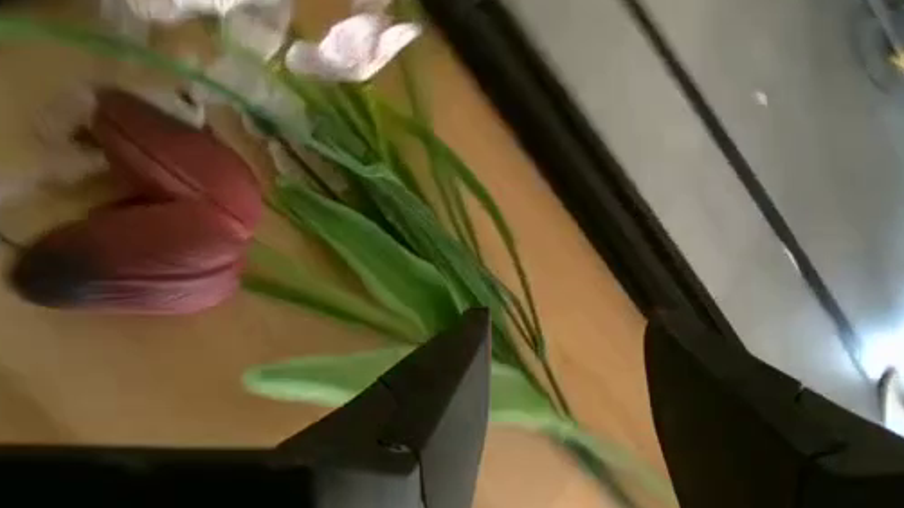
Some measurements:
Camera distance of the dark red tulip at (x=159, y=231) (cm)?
14.2 cm.
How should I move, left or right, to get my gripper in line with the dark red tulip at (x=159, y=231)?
Left.
